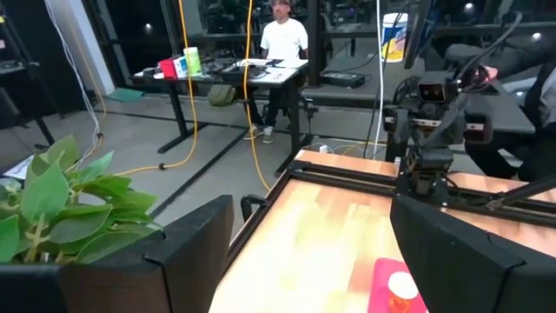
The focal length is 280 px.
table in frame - yes
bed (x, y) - not found
